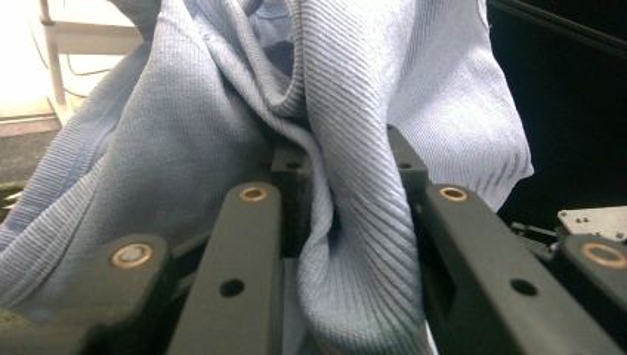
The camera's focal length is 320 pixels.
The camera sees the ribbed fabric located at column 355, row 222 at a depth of 8.2 centimetres.
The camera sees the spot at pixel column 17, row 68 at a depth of 163.7 centimetres.
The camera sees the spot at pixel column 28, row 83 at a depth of 157.7 centimetres.
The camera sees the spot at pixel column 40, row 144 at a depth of 130.8 centimetres.
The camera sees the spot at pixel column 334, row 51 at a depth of 8.4 centimetres.
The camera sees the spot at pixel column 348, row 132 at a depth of 8.1 centimetres.
